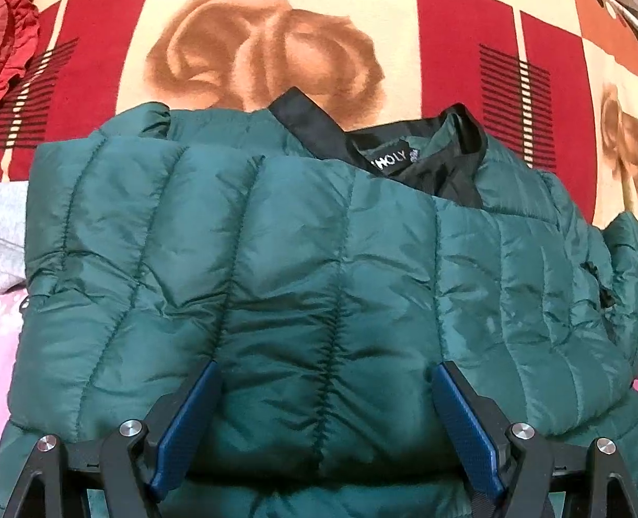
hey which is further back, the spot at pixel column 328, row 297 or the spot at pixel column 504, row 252 the spot at pixel column 504, row 252
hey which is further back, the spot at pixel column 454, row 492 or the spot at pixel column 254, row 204 the spot at pixel column 254, row 204
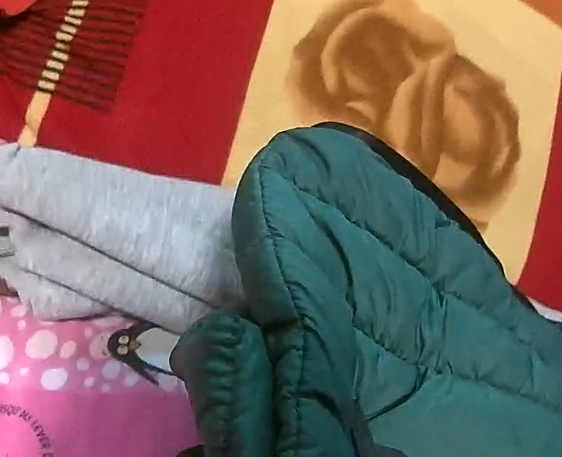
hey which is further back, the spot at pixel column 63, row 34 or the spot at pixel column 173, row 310 the spot at pixel column 63, row 34
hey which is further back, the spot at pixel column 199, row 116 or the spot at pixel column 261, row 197 the spot at pixel column 199, row 116
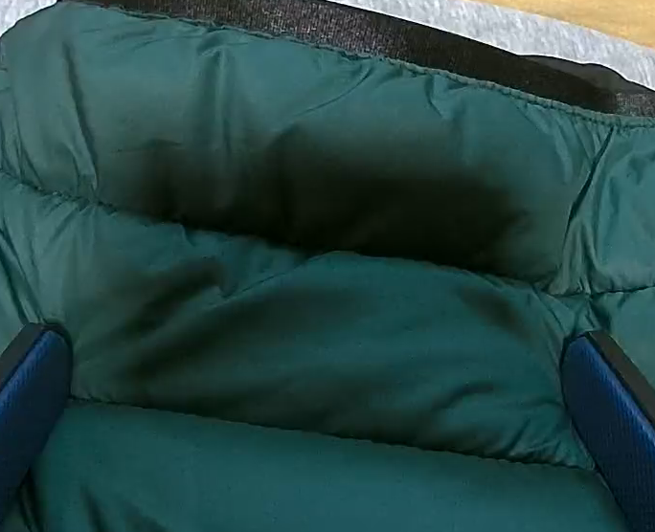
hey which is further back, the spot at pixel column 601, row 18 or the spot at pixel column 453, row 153 the spot at pixel column 601, row 18
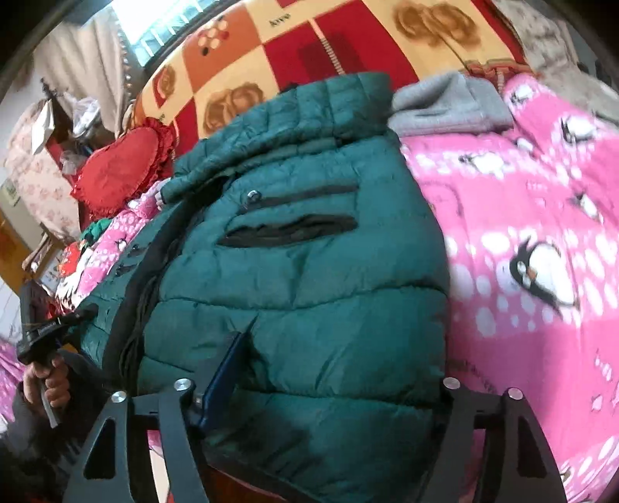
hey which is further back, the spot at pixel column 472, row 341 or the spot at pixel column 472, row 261 the spot at pixel column 472, row 261
